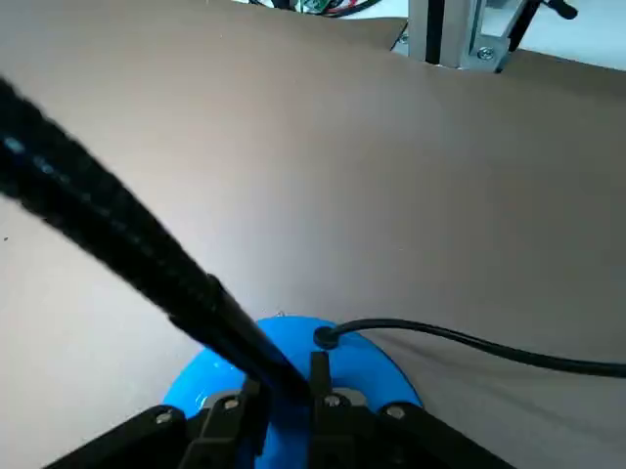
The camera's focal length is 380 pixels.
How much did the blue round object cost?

Can't tell from the photo

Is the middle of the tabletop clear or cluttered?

The middle of the tabletop is clear.

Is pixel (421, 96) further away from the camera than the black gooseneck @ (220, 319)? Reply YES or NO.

YES

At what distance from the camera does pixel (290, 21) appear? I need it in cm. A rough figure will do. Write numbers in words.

thirty-four centimetres

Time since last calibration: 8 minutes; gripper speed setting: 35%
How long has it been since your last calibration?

8 minutes

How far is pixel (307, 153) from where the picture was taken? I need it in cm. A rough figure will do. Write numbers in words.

twenty-six centimetres

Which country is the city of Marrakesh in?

Marrakesh is in Morocco.

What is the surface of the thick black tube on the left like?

Ridged and shiny

